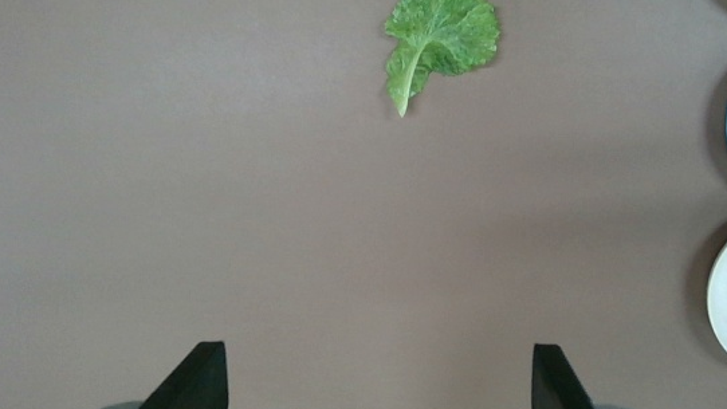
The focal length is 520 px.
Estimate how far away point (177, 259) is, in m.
0.670
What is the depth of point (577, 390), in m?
0.122
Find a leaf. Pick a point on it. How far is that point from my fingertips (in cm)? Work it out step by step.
Where the fingertips would meet: at (379, 374), depth ≈ 16.4 cm
Leaf: at (444, 24), depth ≈ 60.4 cm
Forward = object depth − fingertip depth = 60.4 − 16.4 = 44.0 cm
Right of the fingertips ≈ 4.8 cm
Down from the fingertips ≈ -24.0 cm
Straight-line distance = √(forward² + right² + down²) = √(44.0² + 4.8² + (-24.0)²) = 50.3 cm
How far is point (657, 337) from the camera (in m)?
0.663
